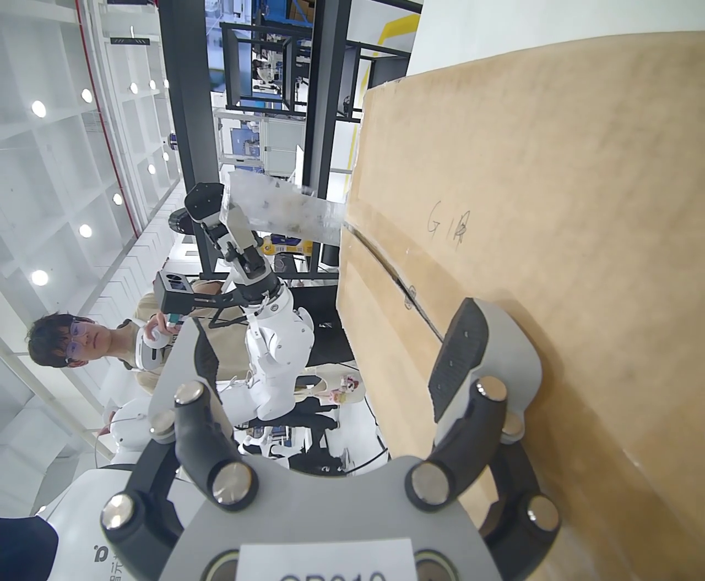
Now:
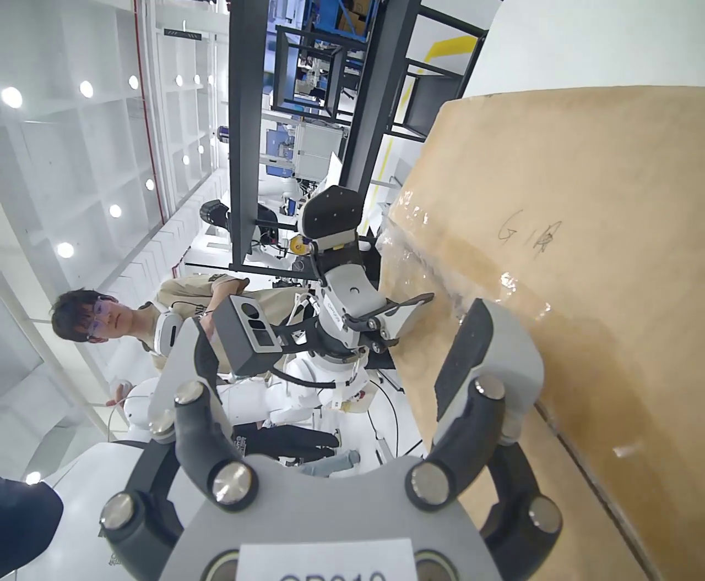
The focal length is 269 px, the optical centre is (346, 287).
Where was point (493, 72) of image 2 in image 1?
[433, 50]
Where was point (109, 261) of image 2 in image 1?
[87, 283]
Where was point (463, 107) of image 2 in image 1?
[380, 95]
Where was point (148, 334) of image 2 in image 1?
[129, 351]
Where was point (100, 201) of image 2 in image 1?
[68, 222]
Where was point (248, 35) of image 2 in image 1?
[183, 37]
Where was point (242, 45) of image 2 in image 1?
[178, 48]
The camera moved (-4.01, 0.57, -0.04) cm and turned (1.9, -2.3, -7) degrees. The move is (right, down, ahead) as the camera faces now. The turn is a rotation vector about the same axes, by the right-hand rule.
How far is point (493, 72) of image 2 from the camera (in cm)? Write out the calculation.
In image 1: (433, 50)
Lens distortion: too large to triangulate
Depth ≈ 40.5 cm
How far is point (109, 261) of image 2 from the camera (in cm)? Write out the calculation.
In image 1: (87, 283)
Lens distortion: too large to triangulate
Depth ≈ 415.6 cm
